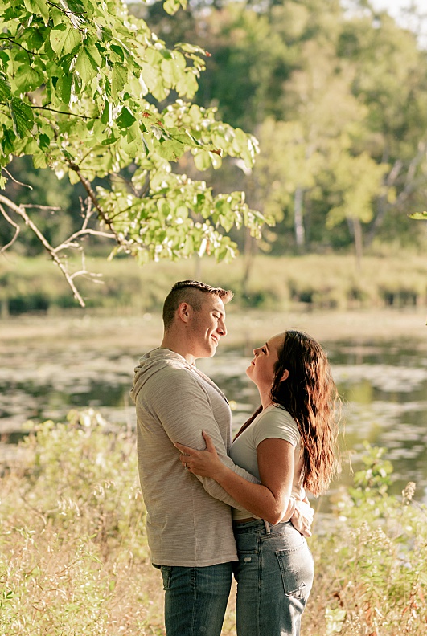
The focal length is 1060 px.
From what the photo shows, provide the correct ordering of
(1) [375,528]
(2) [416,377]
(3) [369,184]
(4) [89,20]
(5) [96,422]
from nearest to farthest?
(4) [89,20] → (1) [375,528] → (5) [96,422] → (2) [416,377] → (3) [369,184]

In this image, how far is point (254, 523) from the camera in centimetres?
398

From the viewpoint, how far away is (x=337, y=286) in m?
38.2

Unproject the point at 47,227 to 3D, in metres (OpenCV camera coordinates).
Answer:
(-6.00, -3.30, 38.22)

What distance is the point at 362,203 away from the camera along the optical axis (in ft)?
142

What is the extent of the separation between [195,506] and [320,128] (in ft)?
138

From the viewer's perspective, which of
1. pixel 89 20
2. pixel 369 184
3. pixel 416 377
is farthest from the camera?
pixel 369 184

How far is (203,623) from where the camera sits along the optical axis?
12.8ft

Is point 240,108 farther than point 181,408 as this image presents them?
Yes

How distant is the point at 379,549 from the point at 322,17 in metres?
43.9

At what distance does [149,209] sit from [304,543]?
3.11 meters

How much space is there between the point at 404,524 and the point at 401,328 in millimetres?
22776

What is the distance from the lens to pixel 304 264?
1661 inches

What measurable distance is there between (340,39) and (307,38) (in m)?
2.07

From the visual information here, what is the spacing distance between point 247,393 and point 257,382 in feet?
47.3

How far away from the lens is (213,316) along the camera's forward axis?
412cm

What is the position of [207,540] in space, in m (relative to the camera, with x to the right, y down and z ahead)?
(-0.02, 0.81, 3.92)

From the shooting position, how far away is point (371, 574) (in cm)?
683

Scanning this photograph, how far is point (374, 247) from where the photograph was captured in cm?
4671

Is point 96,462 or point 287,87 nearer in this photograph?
point 96,462

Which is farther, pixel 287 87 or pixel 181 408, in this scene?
pixel 287 87

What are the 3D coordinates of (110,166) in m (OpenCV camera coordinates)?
(-0.62, -0.91, 6.30)

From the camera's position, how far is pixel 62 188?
4231 centimetres
